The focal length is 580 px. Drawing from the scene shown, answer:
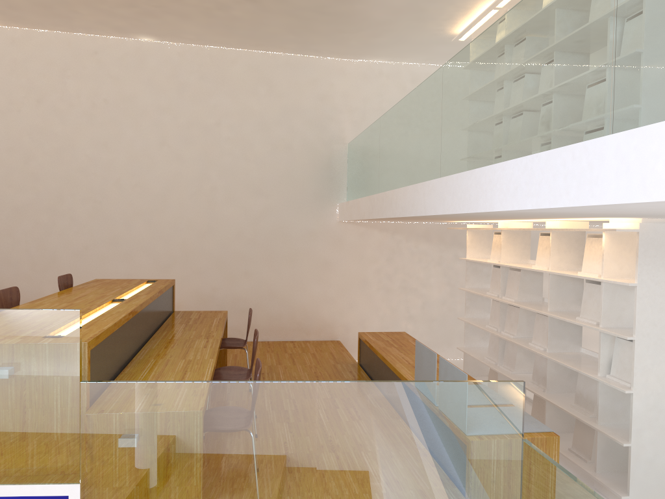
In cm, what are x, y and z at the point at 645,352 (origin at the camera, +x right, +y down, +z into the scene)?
(192, 63, 352)

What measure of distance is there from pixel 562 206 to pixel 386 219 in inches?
148

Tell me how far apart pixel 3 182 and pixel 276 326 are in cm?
368

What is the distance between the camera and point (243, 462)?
258cm

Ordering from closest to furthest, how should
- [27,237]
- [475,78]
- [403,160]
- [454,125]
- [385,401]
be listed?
[385,401] < [475,78] < [454,125] < [403,160] < [27,237]

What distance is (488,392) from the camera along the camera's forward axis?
265 cm

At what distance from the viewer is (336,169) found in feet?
24.2

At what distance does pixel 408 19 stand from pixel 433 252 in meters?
2.99

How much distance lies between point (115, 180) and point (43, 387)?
4917 mm

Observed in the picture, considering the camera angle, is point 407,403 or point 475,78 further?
point 475,78

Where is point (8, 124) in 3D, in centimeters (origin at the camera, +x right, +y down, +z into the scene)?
(-384, -148, 681)

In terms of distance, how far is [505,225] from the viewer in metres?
5.40

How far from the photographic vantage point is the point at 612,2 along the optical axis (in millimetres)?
2013

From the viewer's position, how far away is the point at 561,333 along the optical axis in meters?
4.60

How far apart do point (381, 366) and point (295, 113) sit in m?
3.60

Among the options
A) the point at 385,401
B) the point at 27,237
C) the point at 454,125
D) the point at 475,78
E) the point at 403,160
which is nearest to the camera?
the point at 385,401

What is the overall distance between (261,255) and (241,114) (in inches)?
70.1

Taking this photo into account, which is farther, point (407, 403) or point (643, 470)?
point (643, 470)

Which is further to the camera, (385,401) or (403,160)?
(403,160)

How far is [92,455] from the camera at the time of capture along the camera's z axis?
254cm

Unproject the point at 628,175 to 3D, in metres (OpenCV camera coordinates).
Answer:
(0.90, -0.22, 1.75)

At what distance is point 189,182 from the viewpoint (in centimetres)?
714

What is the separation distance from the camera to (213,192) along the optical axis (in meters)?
7.18
